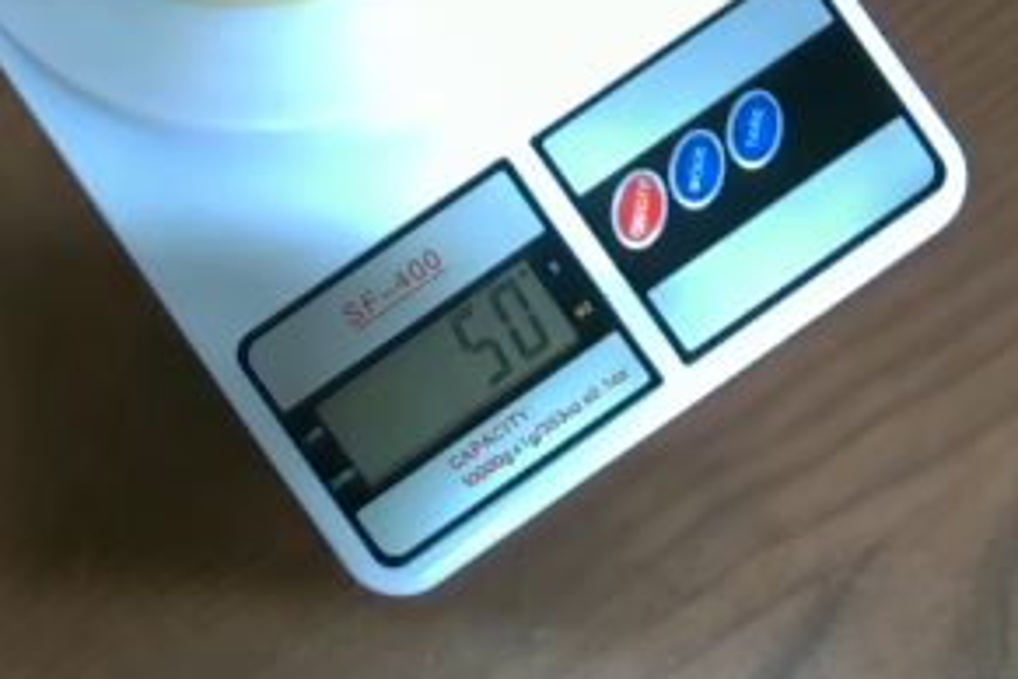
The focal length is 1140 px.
(1) Width of the display seen at (502, 334) please.
A) 2.0 cm
B) 8.9 cm
C) 5.4 cm
D) 3.3 cm
Solution: A)
(2) What's the camera's distance to the white scale seen at (495, 187)?
A) 16.0 cm
B) 22.8 cm
Solution: B)
(3) How long does the display seen at (502, 334) measure from end to end?
A) 2.5 cm
B) 10.3 cm
C) 5.1 cm
Solution: C)
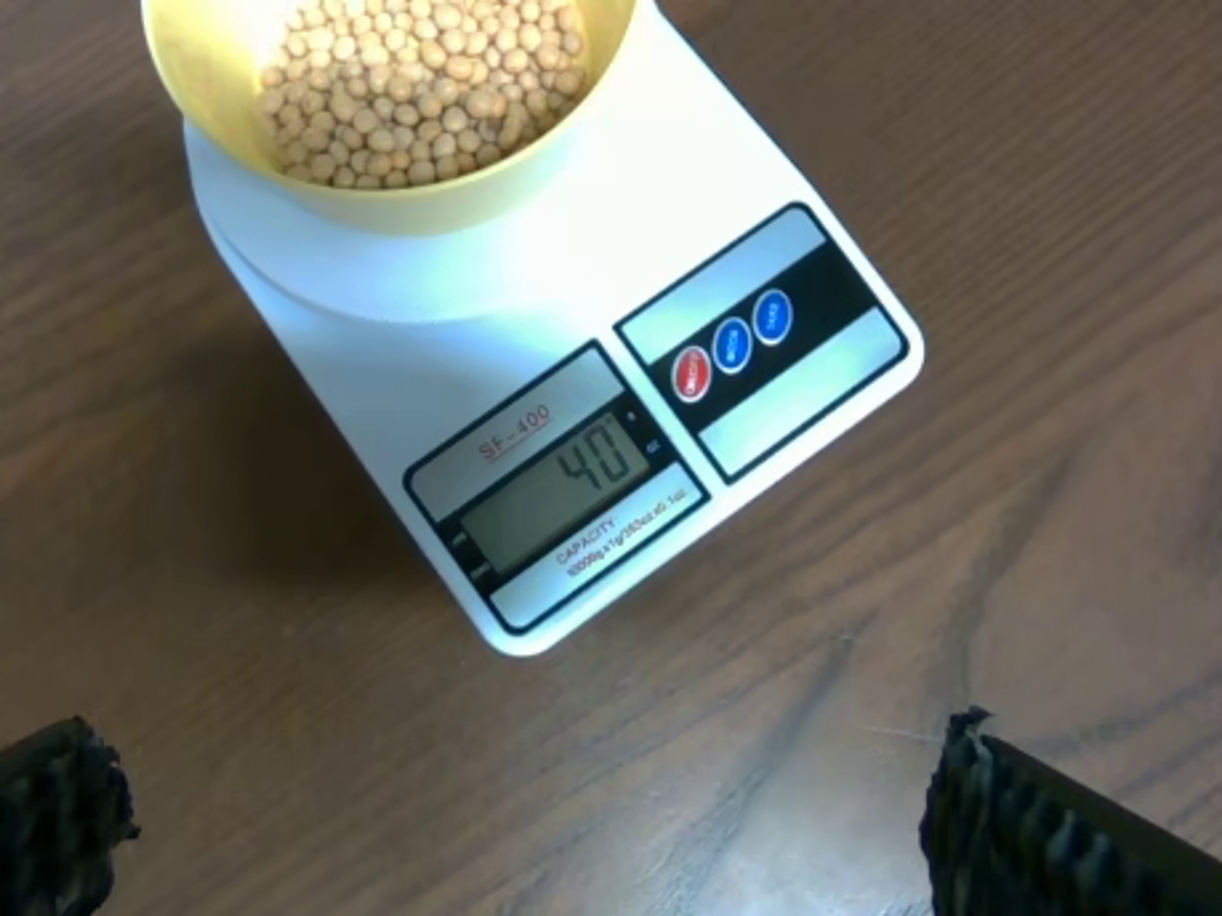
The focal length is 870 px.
(4) What's the camera's distance to the yellow scoop seen at (214, 38)?
A) 11.6 cm
B) 38.9 cm
C) 71.2 cm
D) 21.3 cm
Solution: D)
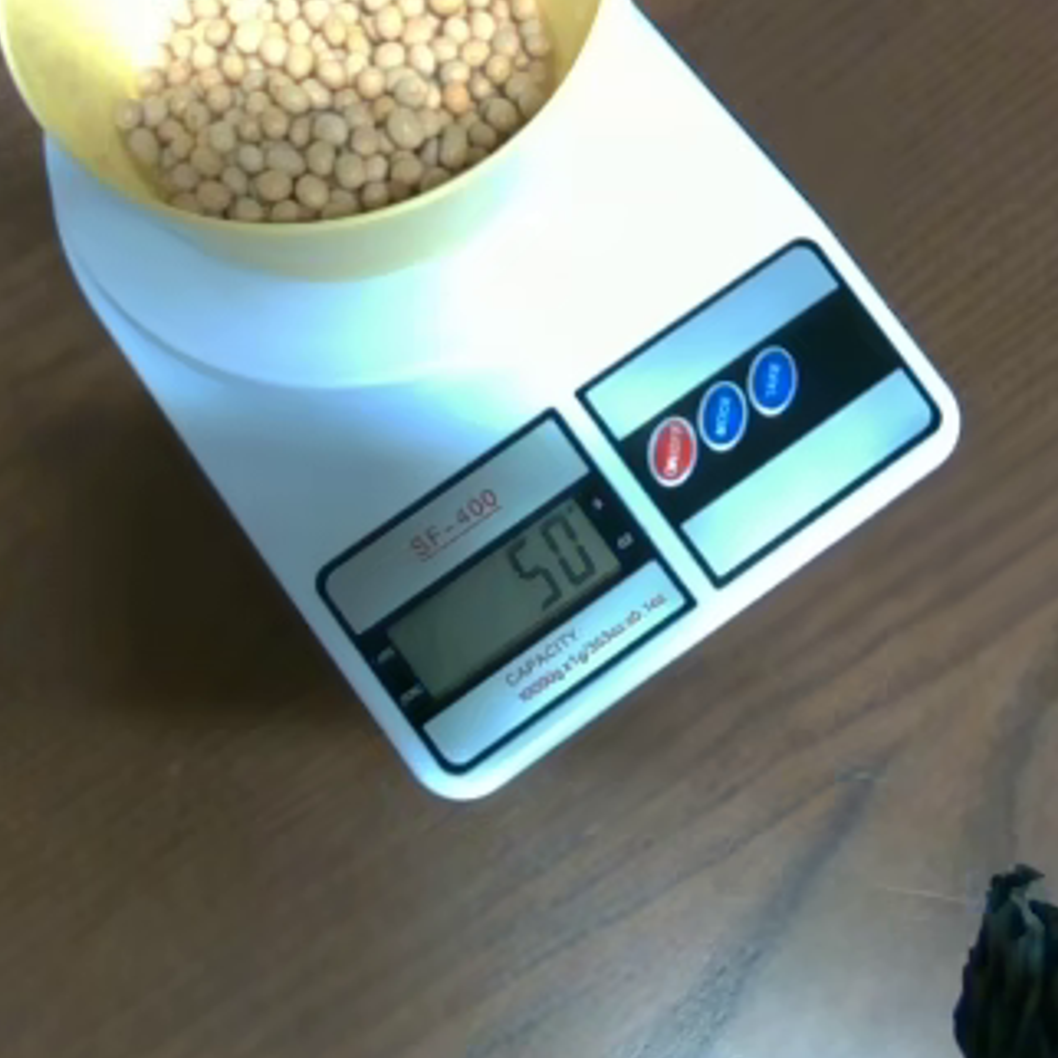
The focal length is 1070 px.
(5) What's the camera's distance to the white scale seen at (537, 438)?
A) 14.7 cm
B) 40.0 cm
C) 66.1 cm
D) 24.2 cm
Solution: D)
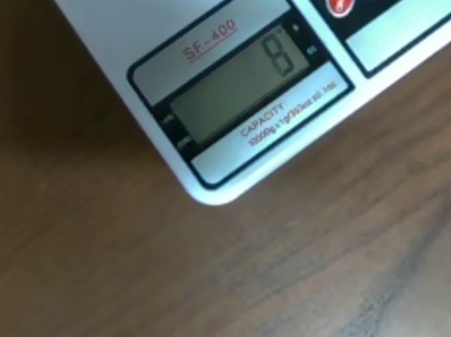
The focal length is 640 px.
(6) What's the camera's distance to the display seen at (266, 66)?
A) 10.1 cm
B) 15.6 cm
C) 6.5 cm
D) 24.0 cm
Solution: D)
